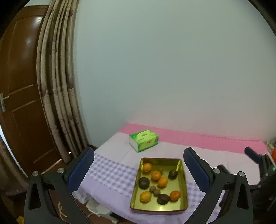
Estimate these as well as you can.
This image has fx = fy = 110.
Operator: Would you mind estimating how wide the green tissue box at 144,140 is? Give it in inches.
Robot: 4.2in
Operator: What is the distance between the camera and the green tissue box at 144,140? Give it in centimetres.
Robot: 53.0cm
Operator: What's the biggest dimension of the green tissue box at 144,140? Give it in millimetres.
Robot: 160mm
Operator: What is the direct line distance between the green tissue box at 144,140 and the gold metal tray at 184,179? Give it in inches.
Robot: 11.0in
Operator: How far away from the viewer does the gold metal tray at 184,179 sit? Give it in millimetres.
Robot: 308mm
